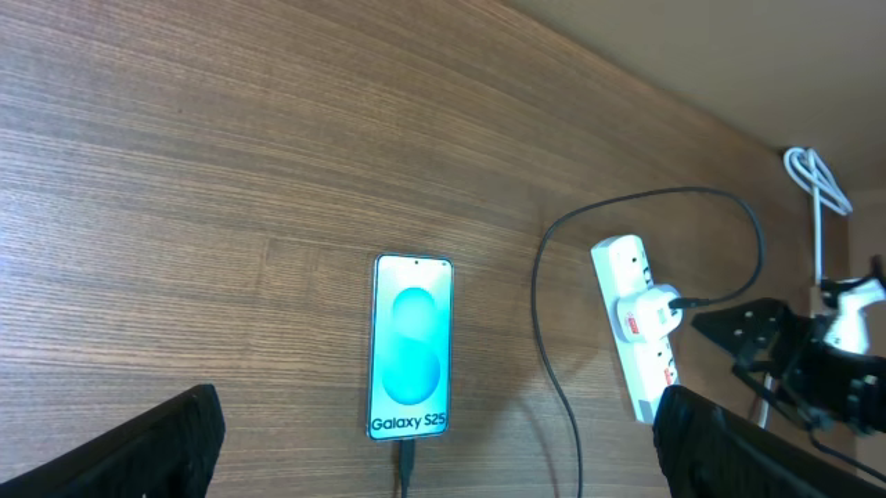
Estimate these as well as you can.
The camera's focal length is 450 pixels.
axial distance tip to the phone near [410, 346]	223mm
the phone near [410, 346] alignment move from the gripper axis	left 27mm, down 159mm
